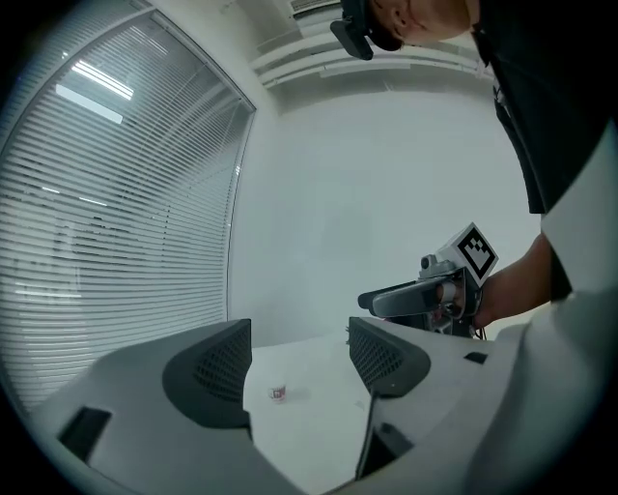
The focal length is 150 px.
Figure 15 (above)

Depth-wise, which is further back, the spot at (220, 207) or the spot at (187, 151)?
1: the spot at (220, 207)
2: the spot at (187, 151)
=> 1: the spot at (220, 207)
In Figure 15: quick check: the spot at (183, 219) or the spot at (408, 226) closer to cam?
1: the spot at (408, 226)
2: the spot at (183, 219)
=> 2: the spot at (183, 219)
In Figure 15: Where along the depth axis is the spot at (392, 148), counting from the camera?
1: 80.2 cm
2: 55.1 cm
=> 1: 80.2 cm
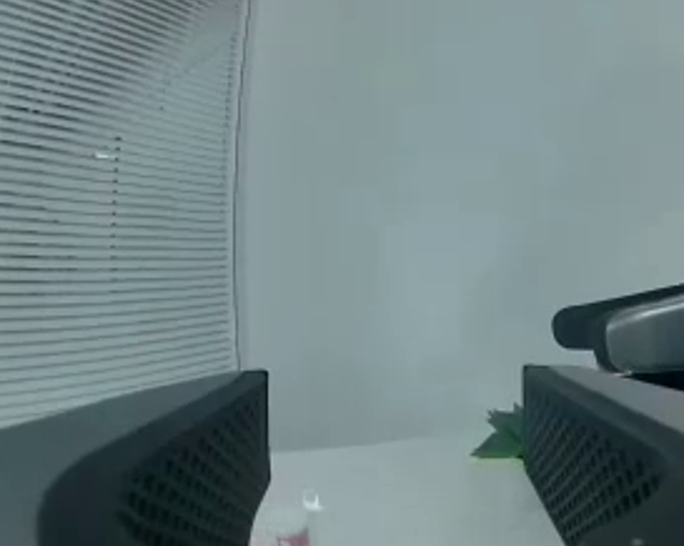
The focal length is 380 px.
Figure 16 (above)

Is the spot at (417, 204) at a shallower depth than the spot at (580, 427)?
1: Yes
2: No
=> 2: No
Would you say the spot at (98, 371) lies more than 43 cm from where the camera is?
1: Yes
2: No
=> 1: Yes
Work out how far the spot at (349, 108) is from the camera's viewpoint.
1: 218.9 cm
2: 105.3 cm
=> 2: 105.3 cm
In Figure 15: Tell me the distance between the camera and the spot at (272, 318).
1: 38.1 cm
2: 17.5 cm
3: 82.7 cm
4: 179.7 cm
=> 3: 82.7 cm
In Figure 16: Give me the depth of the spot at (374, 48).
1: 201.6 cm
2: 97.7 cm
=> 2: 97.7 cm
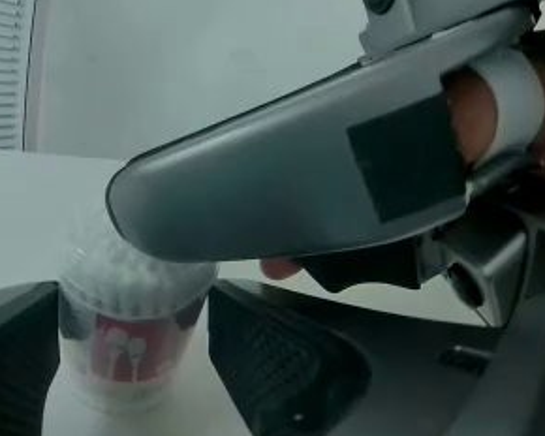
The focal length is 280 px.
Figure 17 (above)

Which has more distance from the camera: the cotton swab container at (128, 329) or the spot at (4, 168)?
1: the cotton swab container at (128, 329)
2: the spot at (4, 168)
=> 2: the spot at (4, 168)
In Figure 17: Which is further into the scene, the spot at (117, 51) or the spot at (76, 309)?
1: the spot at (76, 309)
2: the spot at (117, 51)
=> 2: the spot at (117, 51)
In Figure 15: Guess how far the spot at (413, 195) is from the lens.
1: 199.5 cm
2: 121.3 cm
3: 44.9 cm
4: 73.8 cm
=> 4: 73.8 cm
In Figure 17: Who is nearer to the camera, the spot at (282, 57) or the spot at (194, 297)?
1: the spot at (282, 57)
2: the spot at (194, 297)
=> 2: the spot at (194, 297)
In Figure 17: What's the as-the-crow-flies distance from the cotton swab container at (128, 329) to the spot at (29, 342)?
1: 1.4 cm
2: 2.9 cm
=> 2: 2.9 cm
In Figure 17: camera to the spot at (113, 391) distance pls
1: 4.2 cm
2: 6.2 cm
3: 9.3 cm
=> 3: 9.3 cm
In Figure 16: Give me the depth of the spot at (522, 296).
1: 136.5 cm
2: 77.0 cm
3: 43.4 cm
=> 2: 77.0 cm
